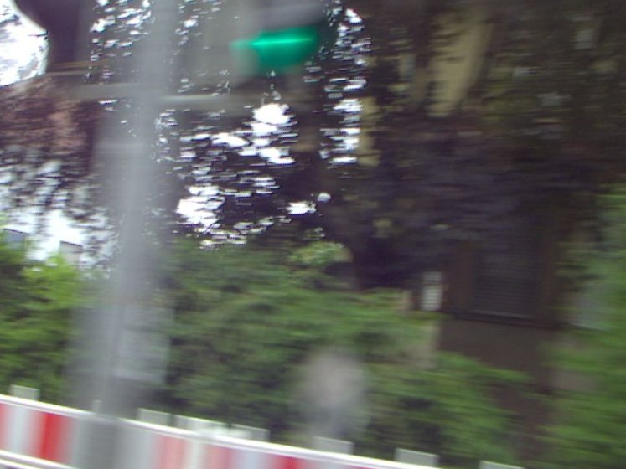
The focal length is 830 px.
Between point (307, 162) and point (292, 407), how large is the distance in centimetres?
291

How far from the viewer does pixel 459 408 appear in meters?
5.30

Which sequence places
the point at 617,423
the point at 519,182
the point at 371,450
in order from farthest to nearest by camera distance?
the point at 519,182
the point at 371,450
the point at 617,423

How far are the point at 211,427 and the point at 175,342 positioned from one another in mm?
731

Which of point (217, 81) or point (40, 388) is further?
point (40, 388)

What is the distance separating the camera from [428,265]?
7.54 meters

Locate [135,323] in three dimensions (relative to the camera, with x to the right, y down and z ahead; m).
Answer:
(-0.54, 0.26, 2.45)

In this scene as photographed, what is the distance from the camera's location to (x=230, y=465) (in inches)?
154

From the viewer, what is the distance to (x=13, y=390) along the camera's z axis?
23.2 ft

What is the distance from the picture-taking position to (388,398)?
541 cm

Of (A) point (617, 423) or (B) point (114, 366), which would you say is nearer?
(B) point (114, 366)

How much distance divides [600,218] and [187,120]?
7.73 m

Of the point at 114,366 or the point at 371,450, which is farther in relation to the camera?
the point at 371,450

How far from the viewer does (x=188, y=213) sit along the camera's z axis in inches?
460

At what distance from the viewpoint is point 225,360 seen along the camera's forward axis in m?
6.01

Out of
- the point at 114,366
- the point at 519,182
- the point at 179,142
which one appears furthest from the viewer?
the point at 519,182

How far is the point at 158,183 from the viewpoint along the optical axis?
252 centimetres

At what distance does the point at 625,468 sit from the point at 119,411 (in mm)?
3587

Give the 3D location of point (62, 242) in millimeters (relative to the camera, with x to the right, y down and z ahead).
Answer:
(-10843, 254, 34833)

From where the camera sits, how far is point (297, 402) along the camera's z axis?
19.1 ft

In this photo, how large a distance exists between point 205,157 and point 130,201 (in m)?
6.54

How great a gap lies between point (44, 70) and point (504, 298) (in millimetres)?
9596

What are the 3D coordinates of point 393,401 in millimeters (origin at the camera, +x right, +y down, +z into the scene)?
(497, 1023, 5319)
